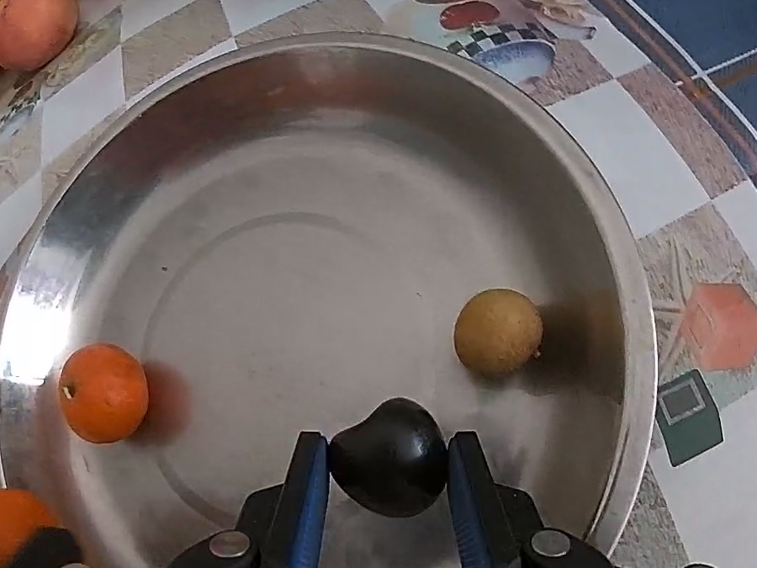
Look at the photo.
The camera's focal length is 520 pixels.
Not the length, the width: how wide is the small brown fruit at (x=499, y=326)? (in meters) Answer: About 0.025 metres
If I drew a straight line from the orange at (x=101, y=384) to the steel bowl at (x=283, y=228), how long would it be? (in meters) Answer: About 0.086 metres
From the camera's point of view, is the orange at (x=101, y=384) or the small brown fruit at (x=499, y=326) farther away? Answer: The orange
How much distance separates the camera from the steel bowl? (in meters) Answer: About 0.186 metres
